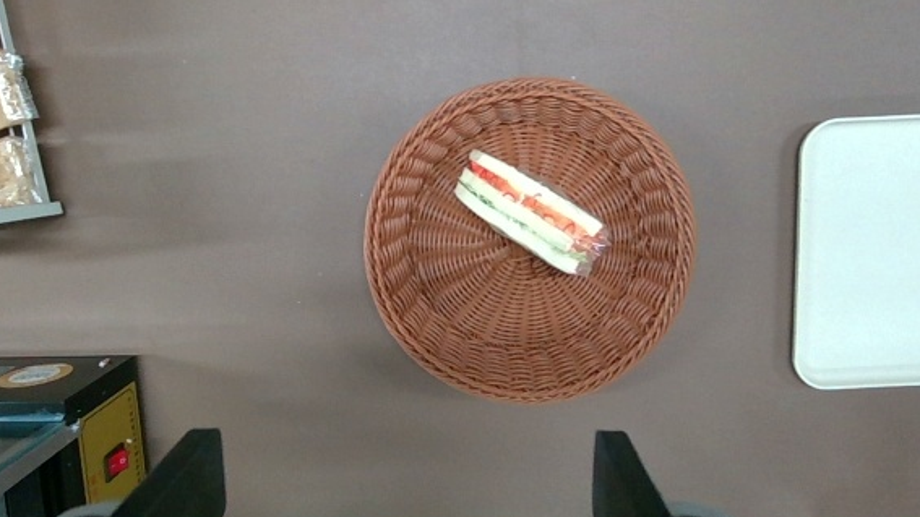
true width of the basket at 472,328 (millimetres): 292
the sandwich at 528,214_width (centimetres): 5
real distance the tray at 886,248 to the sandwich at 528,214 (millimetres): 372
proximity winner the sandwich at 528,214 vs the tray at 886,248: sandwich
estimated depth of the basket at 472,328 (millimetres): 614
